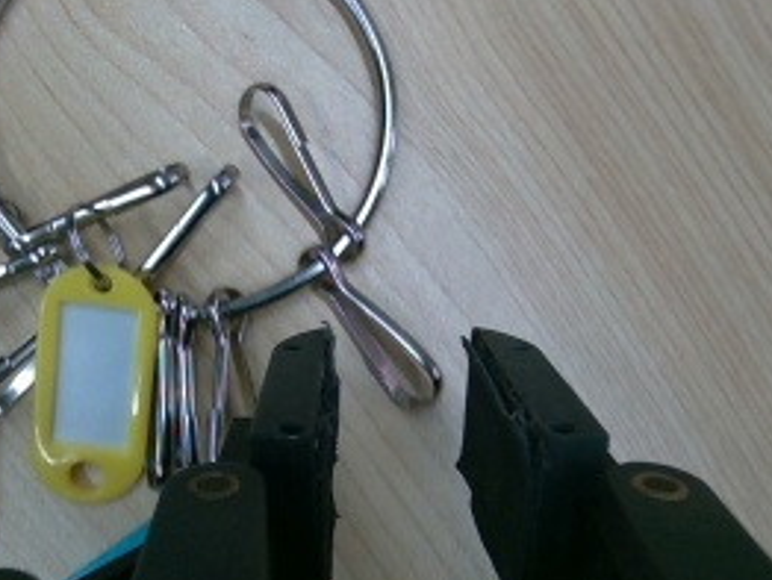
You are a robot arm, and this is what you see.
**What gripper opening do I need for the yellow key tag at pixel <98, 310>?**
2.1cm wide.

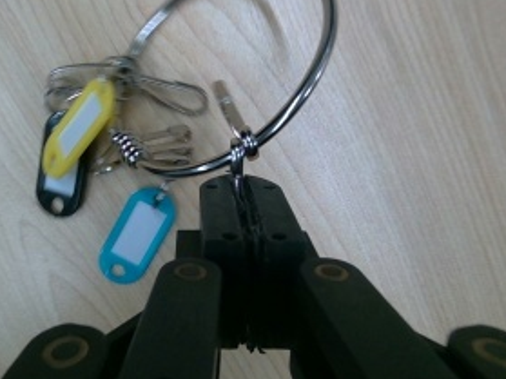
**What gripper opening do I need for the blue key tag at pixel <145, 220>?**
1.9cm wide.

